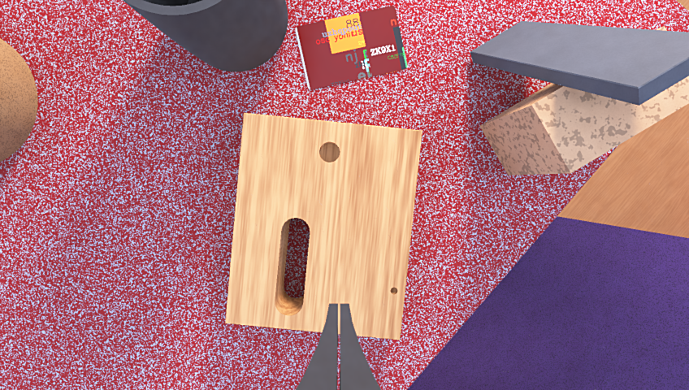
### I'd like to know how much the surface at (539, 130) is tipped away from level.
90 deg

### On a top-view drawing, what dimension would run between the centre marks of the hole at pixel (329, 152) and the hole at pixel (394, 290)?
0.114 m

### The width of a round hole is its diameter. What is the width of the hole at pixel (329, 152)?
0.015 m

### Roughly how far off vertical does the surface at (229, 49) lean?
1 deg

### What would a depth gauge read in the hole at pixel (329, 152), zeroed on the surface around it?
0.009 m

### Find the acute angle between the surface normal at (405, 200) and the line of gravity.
0 deg

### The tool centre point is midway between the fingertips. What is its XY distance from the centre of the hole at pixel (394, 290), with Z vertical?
0.052 m

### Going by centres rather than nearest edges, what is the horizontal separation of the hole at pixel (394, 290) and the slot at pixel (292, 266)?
0.078 m

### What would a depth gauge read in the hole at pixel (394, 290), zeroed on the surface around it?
0.004 m

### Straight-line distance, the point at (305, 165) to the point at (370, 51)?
0.117 m

